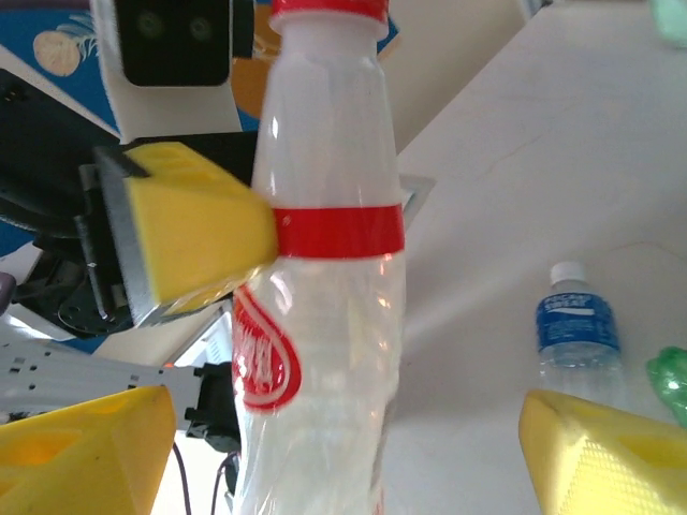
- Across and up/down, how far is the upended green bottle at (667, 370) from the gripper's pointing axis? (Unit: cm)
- Right: 23.7 centimetres / down: 14.1 centimetres.
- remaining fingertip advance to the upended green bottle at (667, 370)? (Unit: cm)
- Approximately 17.1 centimetres.
